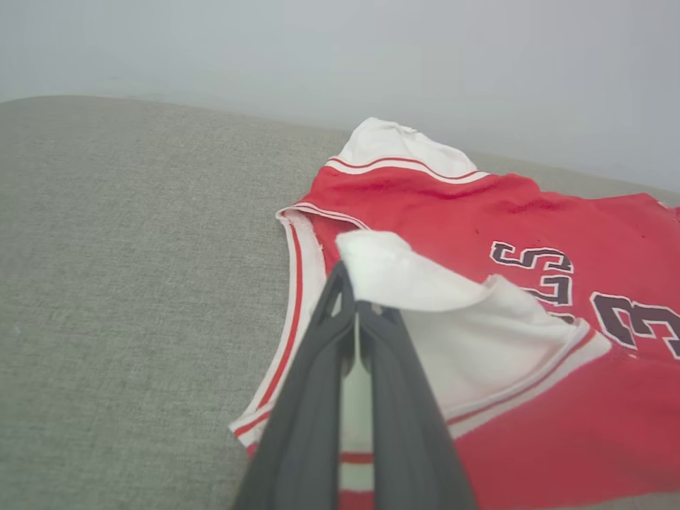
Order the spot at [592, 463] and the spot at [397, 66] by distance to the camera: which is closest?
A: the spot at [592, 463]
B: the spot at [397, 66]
A: the spot at [592, 463]
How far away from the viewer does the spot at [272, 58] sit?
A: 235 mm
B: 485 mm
B: 485 mm
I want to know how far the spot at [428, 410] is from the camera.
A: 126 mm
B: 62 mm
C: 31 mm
B: 62 mm
